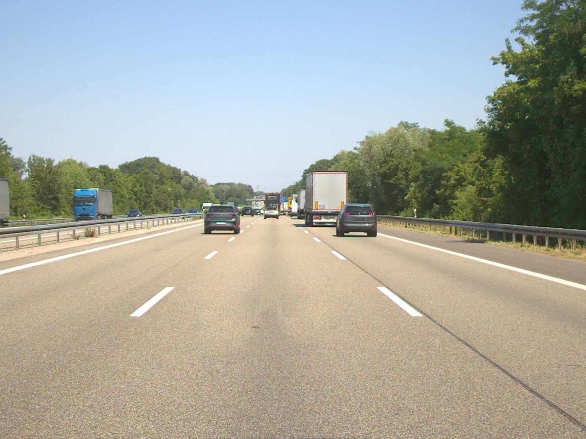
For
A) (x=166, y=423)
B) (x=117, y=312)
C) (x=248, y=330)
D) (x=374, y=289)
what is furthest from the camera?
(x=374, y=289)

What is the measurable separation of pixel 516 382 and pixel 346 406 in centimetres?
194

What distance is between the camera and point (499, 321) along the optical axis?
16.3m

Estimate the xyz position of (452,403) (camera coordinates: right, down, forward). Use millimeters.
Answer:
(1220, 1395, 9578)

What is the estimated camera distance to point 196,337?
14.3 meters

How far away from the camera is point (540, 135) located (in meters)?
59.7

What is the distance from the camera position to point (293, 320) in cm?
1620

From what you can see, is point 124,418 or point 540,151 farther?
point 540,151

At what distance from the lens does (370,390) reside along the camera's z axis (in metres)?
10.3

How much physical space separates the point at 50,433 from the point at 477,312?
34.1ft

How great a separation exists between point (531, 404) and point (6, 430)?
12.8 feet

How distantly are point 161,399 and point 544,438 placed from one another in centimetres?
312

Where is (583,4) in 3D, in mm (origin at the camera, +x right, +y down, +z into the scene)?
(11267, -8283, 48666)

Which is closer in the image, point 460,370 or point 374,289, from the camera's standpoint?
point 460,370

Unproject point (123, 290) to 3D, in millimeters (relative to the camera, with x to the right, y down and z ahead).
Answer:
(-2912, 1204, 21512)

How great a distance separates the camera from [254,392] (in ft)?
33.2

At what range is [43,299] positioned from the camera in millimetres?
19476

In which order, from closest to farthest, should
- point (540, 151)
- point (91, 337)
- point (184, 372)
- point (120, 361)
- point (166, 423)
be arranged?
1. point (166, 423)
2. point (184, 372)
3. point (120, 361)
4. point (91, 337)
5. point (540, 151)

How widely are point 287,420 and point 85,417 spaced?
1.46 meters

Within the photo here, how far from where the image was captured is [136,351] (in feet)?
42.3

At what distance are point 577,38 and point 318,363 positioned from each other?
4118cm

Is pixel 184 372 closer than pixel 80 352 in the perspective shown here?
Yes

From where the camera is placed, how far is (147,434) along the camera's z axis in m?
8.31
